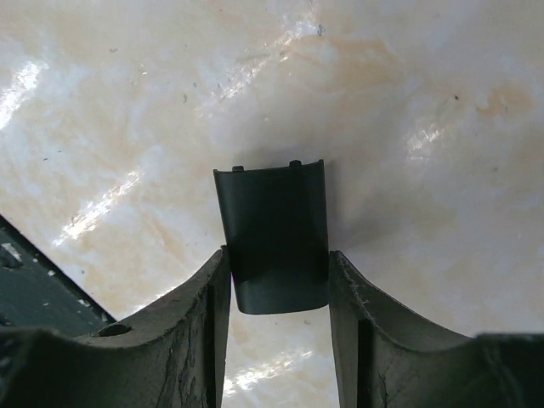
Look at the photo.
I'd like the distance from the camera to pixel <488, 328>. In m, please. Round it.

0.16 meters from the camera.

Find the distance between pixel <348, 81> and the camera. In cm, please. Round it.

Roughly 12 centimeters.

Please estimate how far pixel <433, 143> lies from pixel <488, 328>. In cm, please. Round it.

approx 9 centimeters

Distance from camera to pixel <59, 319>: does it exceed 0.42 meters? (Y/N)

N

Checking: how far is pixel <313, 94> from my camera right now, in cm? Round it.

The camera is 13 centimeters from pixel <313, 94>.

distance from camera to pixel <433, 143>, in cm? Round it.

It's 13 centimeters away.

